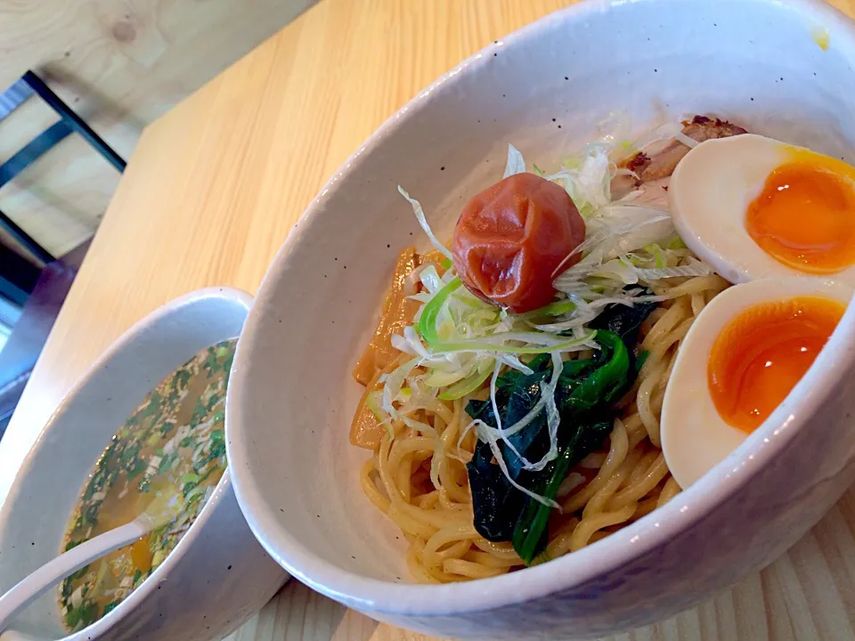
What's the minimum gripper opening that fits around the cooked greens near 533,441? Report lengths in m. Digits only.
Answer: 0.031
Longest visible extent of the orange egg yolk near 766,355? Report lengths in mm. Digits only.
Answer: 34
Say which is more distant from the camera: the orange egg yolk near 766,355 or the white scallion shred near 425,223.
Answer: white scallion shred
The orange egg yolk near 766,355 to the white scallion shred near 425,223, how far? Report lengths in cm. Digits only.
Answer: 9.7
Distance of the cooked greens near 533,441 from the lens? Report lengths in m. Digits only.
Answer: 0.226
